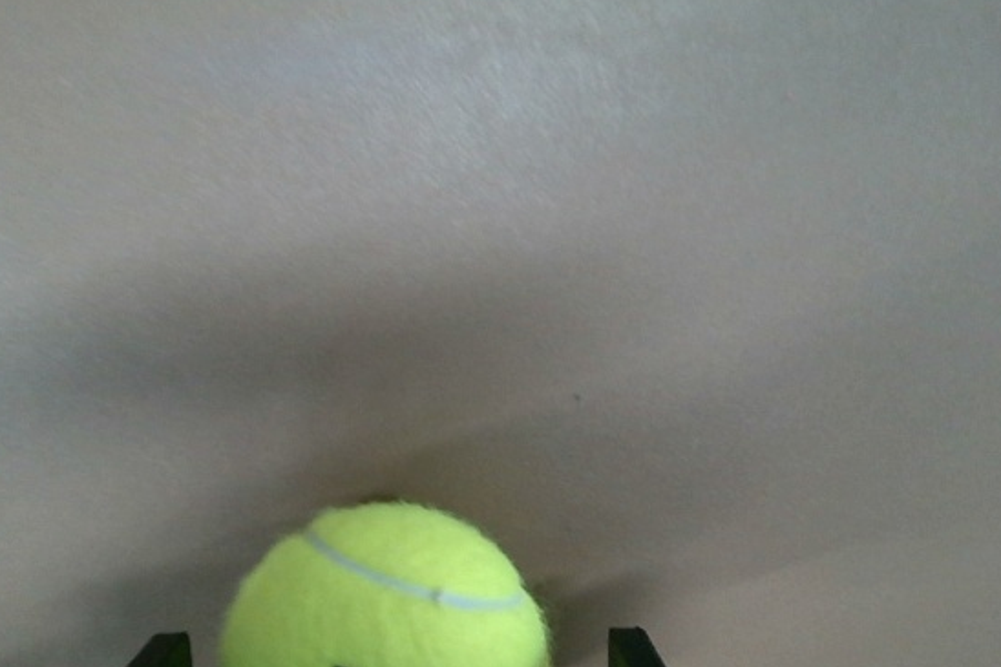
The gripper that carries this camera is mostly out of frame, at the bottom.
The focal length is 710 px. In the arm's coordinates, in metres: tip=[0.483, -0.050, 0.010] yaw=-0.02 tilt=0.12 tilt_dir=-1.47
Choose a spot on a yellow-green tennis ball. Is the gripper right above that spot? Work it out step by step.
Yellow-green tennis ball: pixel (384, 642)
Where the gripper would land: (401, 645)
Gap right in the picture ≈ 0.000 m
Gap up in the picture ≈ 0.022 m
Picture right, in the arm's axes = (cos(yaw), sin(yaw)) = (cos(-0.02), sin(-0.02)) = (1.000, -0.020)
Picture up, in the arm's axes = (-sin(yaw), cos(yaw)) = (0.020, 1.000)
Move = gap right · picture right + gap up · picture up = 0.000 · (1.000, -0.020) + 0.022 · (0.020, 1.000) = (0.000, 0.022) m
New position = tip + move = (0.483, -0.050) + (0.000, 0.022) = (0.483, -0.028) m
Length of the move = √(0.000² + 0.022²) = 0.022 m
Lined up (within 0.02 m)? 0.022 ≥ 0.02, so no
